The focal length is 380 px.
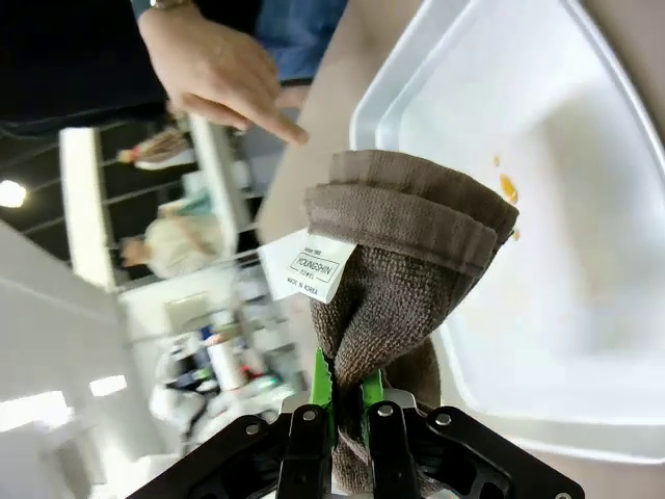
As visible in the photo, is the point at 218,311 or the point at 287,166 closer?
the point at 287,166

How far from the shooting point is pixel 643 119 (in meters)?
0.14

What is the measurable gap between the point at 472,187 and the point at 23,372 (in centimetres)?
318.2

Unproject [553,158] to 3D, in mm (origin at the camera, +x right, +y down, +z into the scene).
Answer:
(146, -66, 216)

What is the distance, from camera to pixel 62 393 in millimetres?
2601

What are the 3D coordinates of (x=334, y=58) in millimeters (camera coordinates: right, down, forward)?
(2, -255, 441)

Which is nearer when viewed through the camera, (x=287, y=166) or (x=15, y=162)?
(x=287, y=166)

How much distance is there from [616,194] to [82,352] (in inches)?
175.79

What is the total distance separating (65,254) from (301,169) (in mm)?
5653

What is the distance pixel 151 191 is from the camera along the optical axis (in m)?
5.66

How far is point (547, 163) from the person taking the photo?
222mm

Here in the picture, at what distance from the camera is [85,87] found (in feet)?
1.32

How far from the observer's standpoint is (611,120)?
166 mm

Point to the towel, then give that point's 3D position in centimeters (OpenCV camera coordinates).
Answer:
(401, 260), at (2.0, 0.1, 10.9)

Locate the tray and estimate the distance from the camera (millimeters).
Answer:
(582, 343), 229 millimeters

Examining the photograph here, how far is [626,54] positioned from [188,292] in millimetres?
5989

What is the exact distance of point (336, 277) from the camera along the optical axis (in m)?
0.11

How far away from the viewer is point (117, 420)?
11.957 feet

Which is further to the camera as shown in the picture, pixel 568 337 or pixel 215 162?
pixel 215 162
